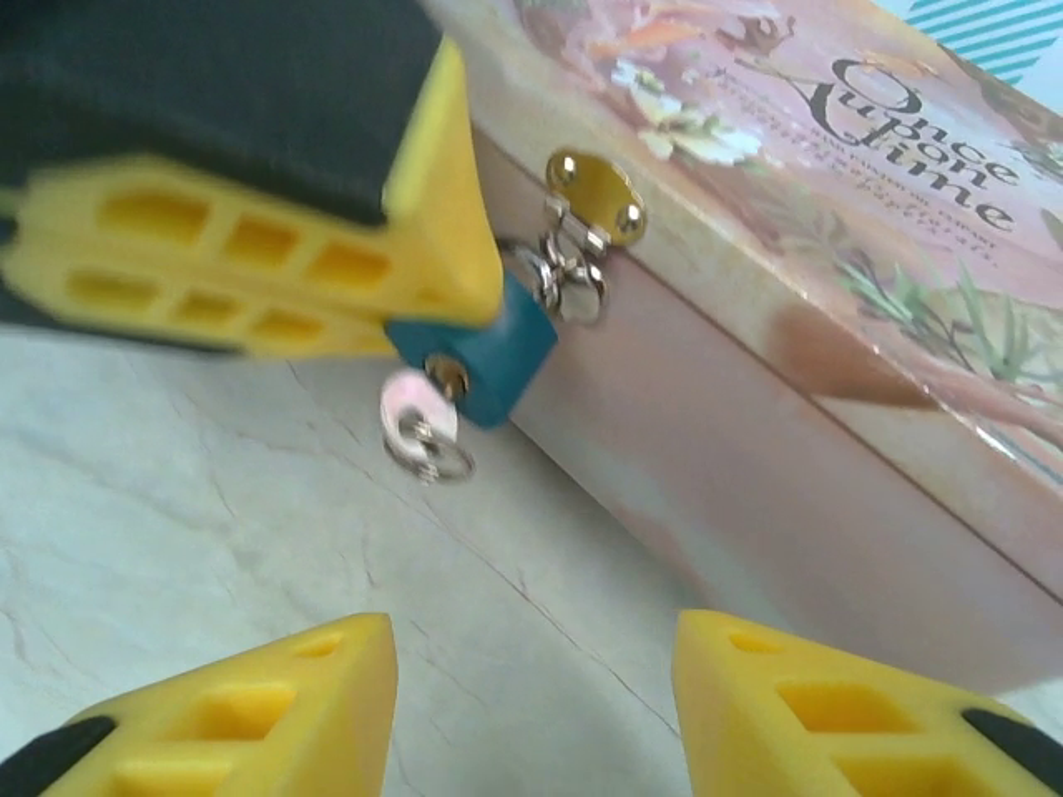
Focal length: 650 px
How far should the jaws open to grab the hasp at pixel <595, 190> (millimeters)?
Close to 12mm.
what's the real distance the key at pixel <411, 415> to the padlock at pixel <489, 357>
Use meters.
They're about 0.016m apart.
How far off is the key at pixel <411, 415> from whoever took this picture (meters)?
I'd estimate 0.098m.
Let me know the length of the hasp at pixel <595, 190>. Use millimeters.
I make the hasp at pixel <595, 190> about 23mm.
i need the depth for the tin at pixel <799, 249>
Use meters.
0.115m or so.
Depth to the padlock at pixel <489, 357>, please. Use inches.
Maybe 4.1in.
